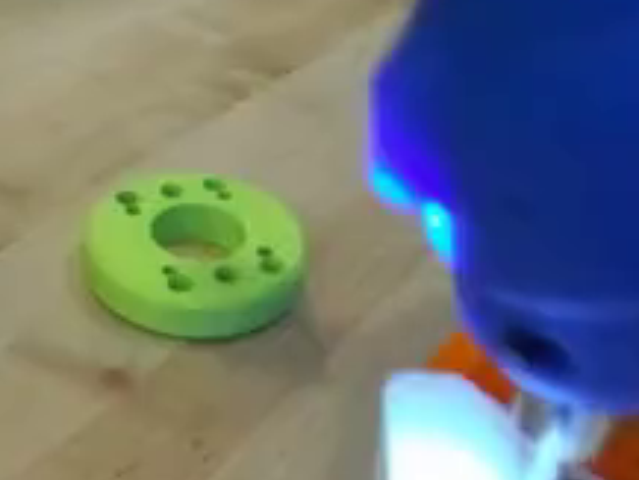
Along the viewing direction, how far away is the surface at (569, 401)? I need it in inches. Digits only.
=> 4.8
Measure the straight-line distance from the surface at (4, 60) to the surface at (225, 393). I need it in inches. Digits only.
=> 10.1
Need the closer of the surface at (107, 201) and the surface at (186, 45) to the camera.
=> surface at (107, 201)
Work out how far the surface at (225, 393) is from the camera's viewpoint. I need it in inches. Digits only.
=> 15.3
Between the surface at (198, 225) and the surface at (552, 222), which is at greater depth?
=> surface at (198, 225)
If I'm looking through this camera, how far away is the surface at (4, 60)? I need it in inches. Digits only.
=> 21.8
